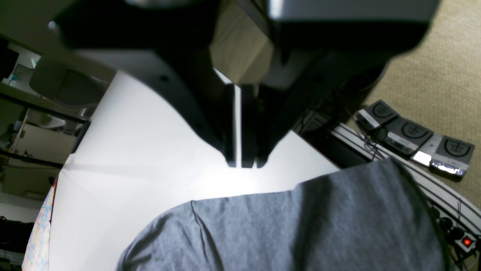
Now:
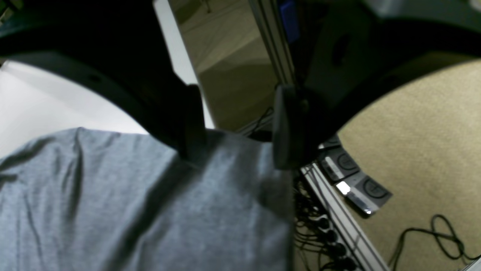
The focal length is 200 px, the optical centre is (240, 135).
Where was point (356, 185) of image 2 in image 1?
[436, 150]
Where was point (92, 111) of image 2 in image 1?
[190, 183]
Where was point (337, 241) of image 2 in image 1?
[440, 216]
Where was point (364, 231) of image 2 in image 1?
[462, 195]
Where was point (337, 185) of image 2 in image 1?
[414, 157]
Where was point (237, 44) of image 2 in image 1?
[247, 60]
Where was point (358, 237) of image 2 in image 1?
[459, 203]
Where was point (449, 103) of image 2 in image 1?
out of view
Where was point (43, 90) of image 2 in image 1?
[134, 176]
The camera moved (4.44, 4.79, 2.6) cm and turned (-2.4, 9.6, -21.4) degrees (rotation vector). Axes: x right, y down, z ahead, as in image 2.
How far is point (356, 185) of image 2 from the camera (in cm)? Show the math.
In image 1: (436, 150)
Lens distortion: small
Corrected for the turn = (436, 150) rotated by (2.4, -9.6, 21.4) degrees = (364, 196)
Disparity in y = 196 − 185 = 11 px
Pixels from centre = 196 − 135 = 61 px
Depth = (focal length × move down − pixels from centre × move ahead) / disparity = (200 × 4.79 − 61 × 2.6) / 11 = (958 − 158.6) / 11 = 799.4 / 11 = 72.7 cm
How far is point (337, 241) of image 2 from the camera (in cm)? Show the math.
In image 1: (440, 216)
Lens distortion: small
Corrected for the turn = (440, 216) rotated by (2.4, -9.6, 21.4) degrees = (346, 250)
Disparity in x = 346 − 337 = 9 px, too small to triangulate
Depth by eye ≈ 65.9 cm
